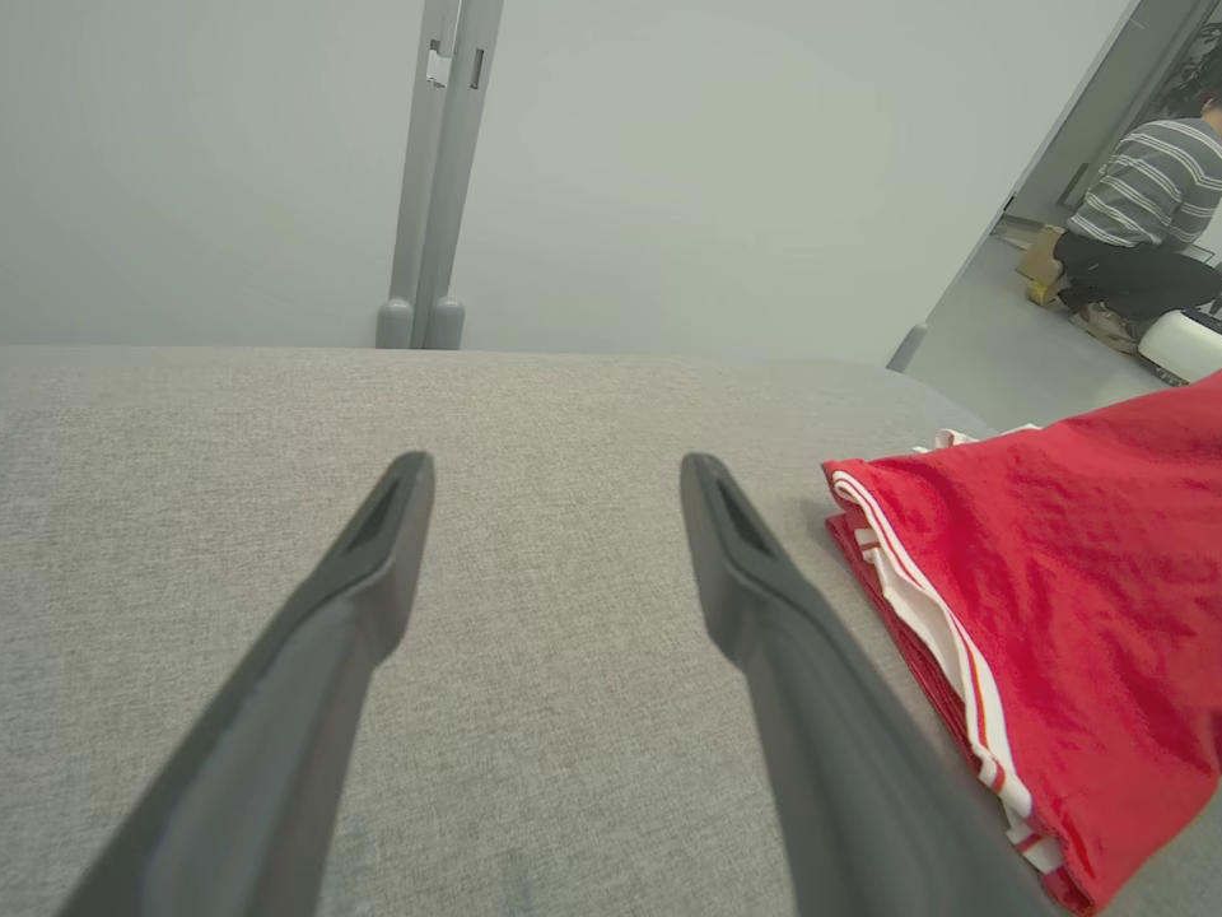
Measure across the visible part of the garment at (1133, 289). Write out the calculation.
Real span ≈ 27.2 cm
Edge pixels: (1129, 319), (1141, 246)
Span in the image = √((1141 - 1129)² + (319 - 246)²) = 74 px
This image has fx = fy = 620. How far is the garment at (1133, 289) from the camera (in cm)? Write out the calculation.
Distance = focal length · real span / span in the image = 620 · 27.2 / 74 = 227.9 cm
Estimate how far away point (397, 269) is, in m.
0.66
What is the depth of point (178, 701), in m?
0.18
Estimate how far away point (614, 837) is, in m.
0.18
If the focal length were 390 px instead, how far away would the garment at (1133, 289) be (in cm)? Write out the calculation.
Distance = focal length · real span / span in the image = 390 · 27.2 / 74 = 143.4 cm
